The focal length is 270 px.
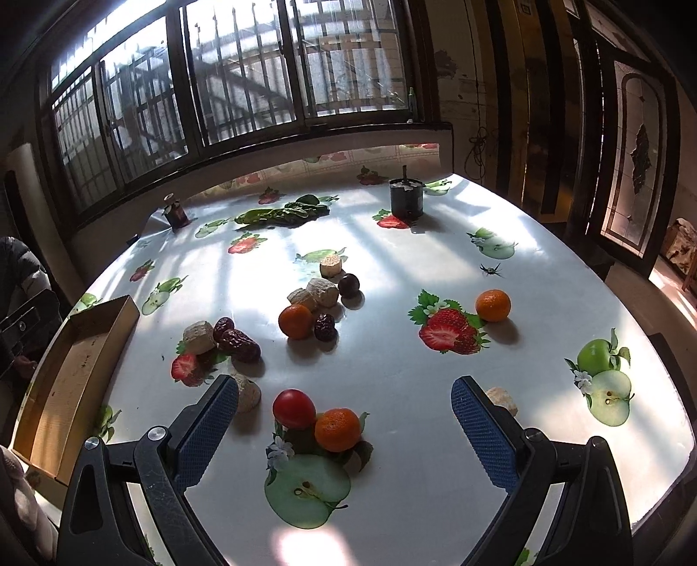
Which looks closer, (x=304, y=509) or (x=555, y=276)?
(x=304, y=509)

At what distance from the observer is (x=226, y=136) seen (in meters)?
1.176

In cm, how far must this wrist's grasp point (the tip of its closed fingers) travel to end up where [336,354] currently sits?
10.9

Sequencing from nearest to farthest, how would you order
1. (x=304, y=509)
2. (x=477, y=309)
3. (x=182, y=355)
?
(x=304, y=509) < (x=477, y=309) < (x=182, y=355)

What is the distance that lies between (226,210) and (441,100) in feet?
3.902

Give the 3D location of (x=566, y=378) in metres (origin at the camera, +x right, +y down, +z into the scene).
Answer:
(0.196, 0.069, 0.167)

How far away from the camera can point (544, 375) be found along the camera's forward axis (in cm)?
17.8

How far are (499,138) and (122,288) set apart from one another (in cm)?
162.6

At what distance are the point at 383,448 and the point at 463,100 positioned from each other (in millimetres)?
1542

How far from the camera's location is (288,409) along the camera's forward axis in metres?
0.175

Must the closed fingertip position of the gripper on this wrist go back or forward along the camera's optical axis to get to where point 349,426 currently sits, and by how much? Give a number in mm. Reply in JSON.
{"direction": "forward", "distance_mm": 32}

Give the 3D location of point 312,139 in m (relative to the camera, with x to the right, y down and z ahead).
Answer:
(-0.155, -0.774, 1.115)

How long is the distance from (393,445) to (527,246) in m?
0.303

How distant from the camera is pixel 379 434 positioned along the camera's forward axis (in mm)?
174

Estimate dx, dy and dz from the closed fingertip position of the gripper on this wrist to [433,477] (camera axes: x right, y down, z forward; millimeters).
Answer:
(58, 80, 13)

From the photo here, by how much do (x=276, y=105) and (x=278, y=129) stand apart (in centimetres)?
14.6

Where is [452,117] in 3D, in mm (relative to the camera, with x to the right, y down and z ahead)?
(563, -954, 1070)

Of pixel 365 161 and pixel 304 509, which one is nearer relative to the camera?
pixel 304 509

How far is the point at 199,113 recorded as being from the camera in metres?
1.049

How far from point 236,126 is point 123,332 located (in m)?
1.351

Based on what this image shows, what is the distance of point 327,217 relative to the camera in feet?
1.568

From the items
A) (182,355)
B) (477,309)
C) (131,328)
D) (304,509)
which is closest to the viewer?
(304,509)

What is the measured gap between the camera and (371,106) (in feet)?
3.682

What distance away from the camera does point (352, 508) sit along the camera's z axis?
13.4 cm

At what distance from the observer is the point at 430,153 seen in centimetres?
60.1

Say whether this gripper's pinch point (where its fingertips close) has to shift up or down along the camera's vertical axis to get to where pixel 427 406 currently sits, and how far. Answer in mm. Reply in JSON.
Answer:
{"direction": "down", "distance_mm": 43}

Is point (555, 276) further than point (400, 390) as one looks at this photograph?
Yes
